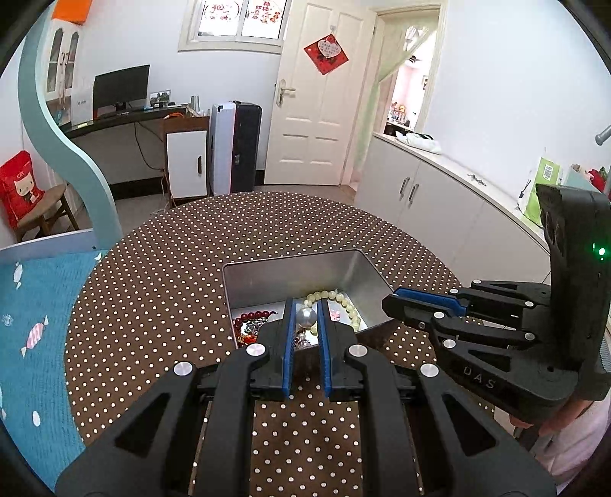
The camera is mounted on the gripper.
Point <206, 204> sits 40.6 centimetres from the camera.
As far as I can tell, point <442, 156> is 119.4 centimetres from the camera.
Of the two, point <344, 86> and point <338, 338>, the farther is point <344, 86>.
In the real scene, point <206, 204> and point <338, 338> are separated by 39.1 centimetres, point to point.
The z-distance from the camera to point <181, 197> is 144.5 centimetres.
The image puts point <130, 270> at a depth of 24.6 centimetres.
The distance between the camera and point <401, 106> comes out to 418.7 centimetres.
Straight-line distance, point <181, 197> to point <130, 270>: 140.7 centimetres.
